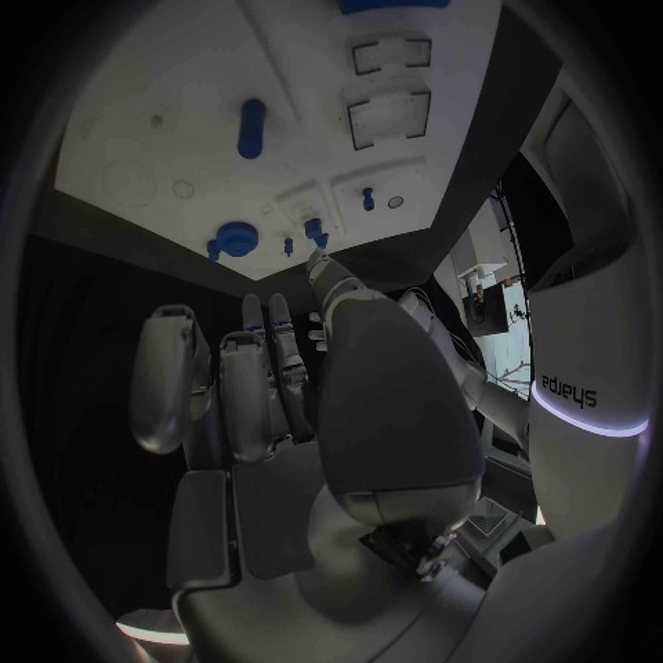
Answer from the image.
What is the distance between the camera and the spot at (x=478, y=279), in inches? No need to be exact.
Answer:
55 inches
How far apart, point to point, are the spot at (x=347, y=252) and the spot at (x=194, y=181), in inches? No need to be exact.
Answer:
11 inches
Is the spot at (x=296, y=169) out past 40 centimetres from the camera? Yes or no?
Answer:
no
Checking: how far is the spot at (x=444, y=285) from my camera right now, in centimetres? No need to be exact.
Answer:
153 centimetres
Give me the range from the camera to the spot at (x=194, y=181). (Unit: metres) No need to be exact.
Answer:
0.13 metres
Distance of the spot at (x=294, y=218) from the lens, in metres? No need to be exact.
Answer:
0.23 metres
